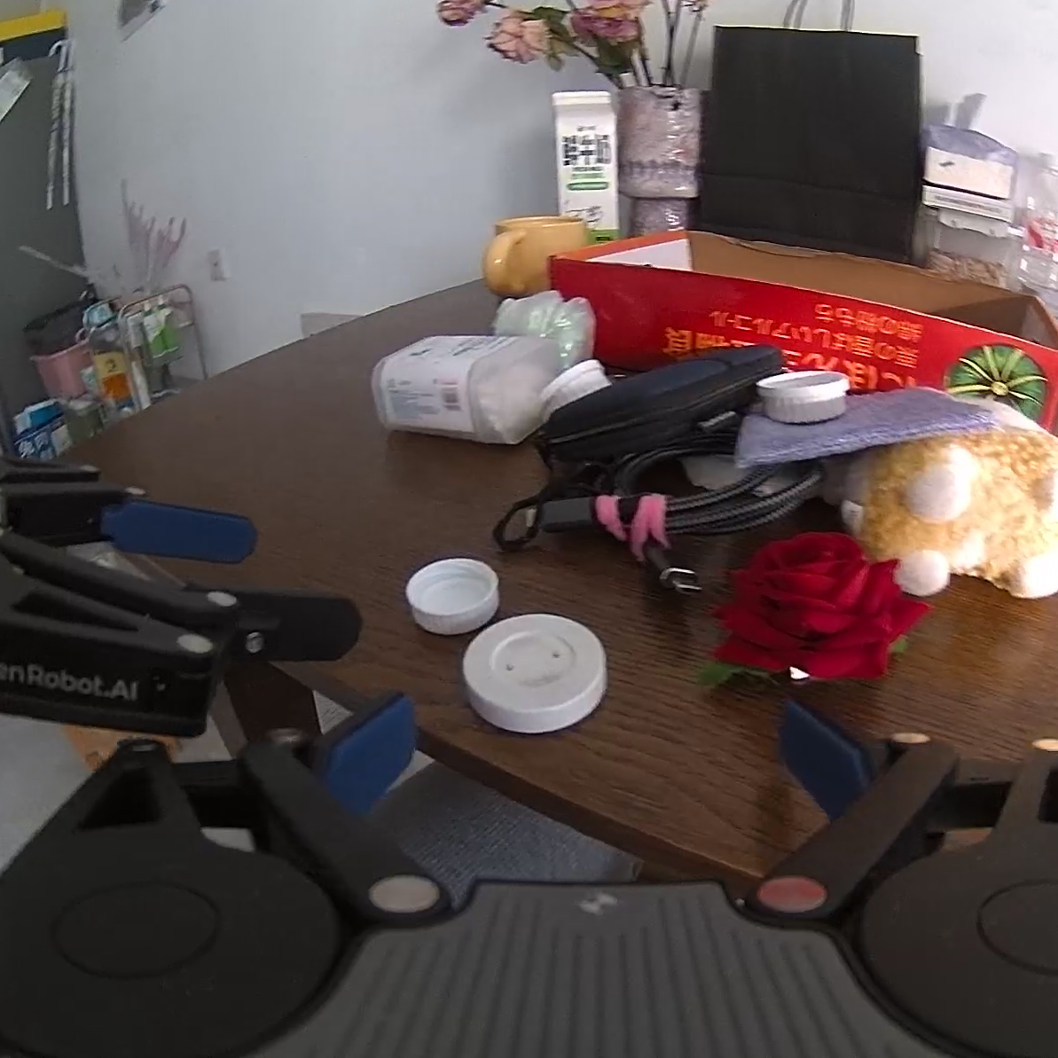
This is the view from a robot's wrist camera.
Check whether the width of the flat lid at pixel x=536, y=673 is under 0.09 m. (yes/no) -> yes
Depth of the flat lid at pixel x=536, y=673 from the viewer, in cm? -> about 17.9 cm
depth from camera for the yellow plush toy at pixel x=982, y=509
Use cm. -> about 19.6 cm
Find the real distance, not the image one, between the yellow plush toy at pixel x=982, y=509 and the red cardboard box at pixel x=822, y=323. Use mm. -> about 174 mm
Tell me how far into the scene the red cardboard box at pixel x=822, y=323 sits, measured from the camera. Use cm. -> about 33.2 cm
